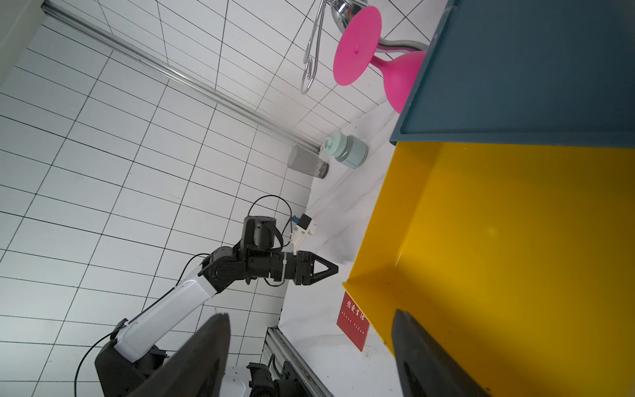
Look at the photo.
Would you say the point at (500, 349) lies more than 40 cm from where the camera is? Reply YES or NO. NO
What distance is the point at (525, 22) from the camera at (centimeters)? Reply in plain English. The camera is separated from the point at (525, 22) by 14.2 cm.
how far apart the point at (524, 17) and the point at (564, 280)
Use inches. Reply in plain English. Between the point at (524, 17) and the point at (564, 280), the distance is 6.3 in.
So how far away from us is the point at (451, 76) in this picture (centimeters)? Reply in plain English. In this image, the depth of the point at (451, 76) is roughly 18.0 cm.
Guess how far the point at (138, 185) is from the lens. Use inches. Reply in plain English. The camera is separated from the point at (138, 185) by 28.2 in.
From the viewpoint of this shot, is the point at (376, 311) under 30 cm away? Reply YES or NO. YES
